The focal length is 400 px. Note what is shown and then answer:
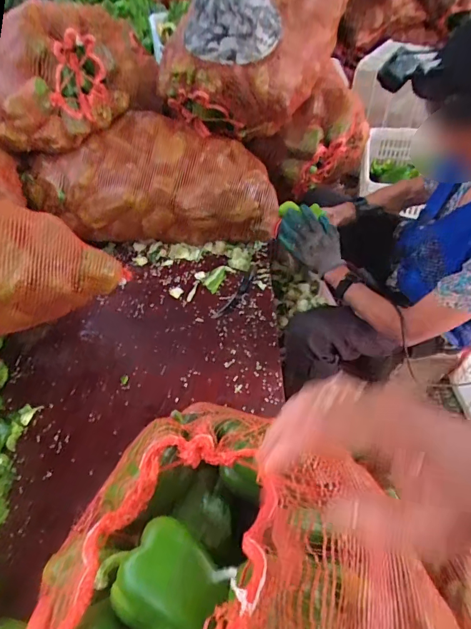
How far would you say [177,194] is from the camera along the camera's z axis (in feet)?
3.770

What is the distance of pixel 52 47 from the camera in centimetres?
101.5

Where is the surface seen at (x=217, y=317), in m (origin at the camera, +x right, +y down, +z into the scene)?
(-0.050, 0.009, 1.099)

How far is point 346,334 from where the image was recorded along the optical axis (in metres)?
0.960

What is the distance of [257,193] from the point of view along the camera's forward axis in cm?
113.5

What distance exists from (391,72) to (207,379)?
2.346 ft

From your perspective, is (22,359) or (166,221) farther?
(166,221)

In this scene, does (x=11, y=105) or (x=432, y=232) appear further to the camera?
(x=11, y=105)

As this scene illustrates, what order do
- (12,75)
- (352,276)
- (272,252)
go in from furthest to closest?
(272,252) → (12,75) → (352,276)

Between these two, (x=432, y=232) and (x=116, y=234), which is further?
(x=116, y=234)

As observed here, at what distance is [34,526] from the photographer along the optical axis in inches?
31.99

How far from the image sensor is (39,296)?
0.637 metres

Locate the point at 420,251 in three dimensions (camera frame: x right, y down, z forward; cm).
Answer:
(42.2, -14.3, 91.4)

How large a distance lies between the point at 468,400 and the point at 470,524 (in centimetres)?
112.9

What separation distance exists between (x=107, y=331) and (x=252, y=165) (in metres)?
0.644

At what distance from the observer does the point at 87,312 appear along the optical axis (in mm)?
1106

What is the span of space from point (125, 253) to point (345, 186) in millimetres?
979

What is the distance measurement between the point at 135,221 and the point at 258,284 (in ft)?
1.262

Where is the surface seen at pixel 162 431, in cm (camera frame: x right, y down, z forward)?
(-8.0, 12.7, 43.7)

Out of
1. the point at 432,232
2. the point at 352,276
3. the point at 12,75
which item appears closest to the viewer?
the point at 432,232

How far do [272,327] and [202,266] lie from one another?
305 millimetres

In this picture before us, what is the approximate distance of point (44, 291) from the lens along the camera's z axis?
0.637m

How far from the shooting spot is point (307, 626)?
0.921ft
